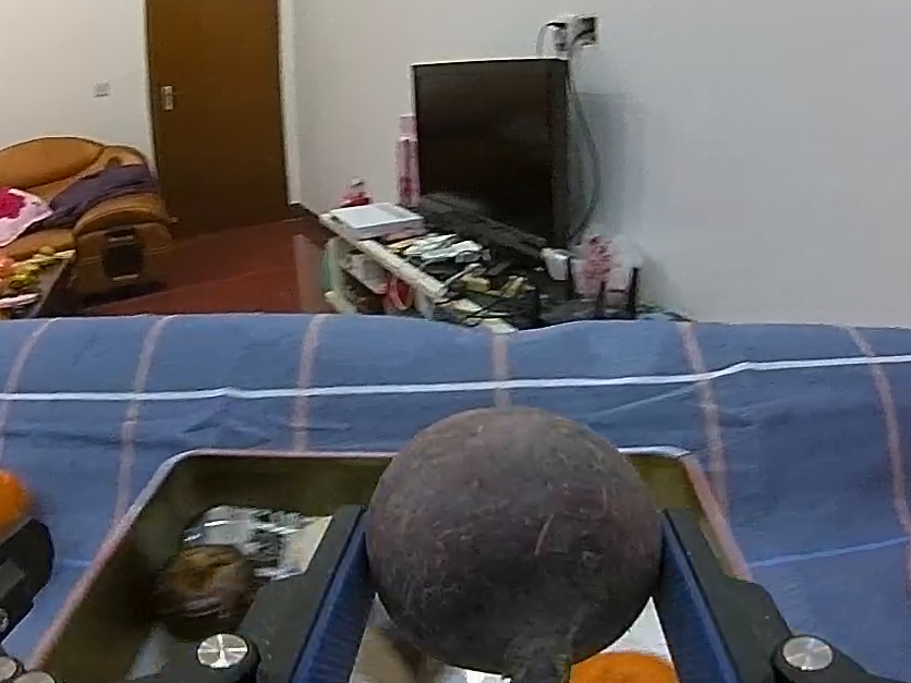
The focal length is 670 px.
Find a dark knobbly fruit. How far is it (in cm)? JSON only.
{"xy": [510, 525], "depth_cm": 9.4}
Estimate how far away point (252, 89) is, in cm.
389.1
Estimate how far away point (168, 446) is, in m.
0.278
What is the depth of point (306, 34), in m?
3.624
